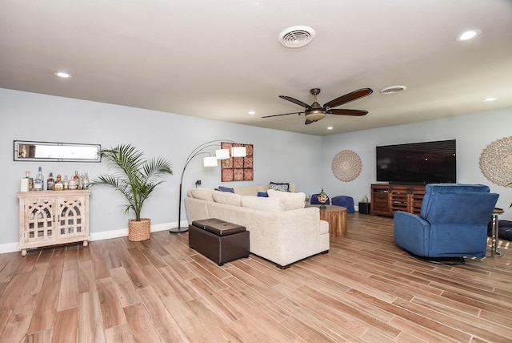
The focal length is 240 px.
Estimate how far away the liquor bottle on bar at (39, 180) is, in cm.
377.9
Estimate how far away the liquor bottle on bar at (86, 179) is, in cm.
416.4
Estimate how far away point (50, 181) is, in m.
3.869
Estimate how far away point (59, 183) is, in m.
3.859
